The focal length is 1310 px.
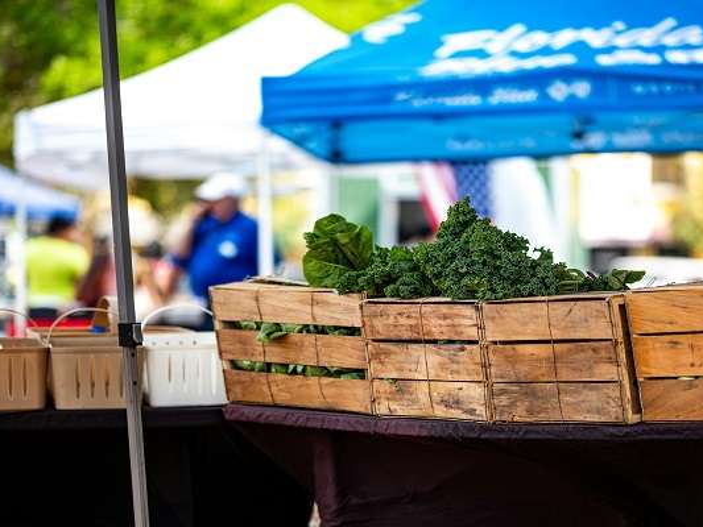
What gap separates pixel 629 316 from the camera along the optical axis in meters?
4.26

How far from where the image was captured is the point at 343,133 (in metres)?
9.19

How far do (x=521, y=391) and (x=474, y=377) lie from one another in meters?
0.17

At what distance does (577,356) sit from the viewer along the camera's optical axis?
422 centimetres

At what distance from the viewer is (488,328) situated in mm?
4356

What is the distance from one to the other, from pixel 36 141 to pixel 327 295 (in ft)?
15.2

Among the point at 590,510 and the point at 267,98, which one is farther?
the point at 267,98

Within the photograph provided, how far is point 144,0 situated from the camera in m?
16.1

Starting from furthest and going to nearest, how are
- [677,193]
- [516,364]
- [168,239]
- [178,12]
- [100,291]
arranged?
[677,193]
[168,239]
[178,12]
[100,291]
[516,364]

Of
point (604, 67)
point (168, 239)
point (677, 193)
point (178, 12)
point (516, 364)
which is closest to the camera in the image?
point (516, 364)

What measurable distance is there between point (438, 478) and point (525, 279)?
970mm

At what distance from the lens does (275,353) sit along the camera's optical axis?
4967mm

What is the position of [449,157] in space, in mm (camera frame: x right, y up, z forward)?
(681, 741, 9110)

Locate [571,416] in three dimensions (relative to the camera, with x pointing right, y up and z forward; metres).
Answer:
(0.73, -0.51, 4.29)

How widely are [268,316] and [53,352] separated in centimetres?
92

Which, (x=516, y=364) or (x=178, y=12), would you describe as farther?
(x=178, y=12)

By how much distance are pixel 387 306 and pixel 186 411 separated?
1.12 metres

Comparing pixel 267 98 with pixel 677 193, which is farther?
pixel 677 193

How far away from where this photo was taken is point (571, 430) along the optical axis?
4278mm

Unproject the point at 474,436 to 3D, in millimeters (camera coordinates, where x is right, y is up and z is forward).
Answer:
(415, -587, 4420)

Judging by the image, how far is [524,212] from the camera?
12.4 m

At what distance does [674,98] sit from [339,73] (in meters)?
1.68

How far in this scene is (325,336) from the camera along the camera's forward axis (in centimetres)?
479
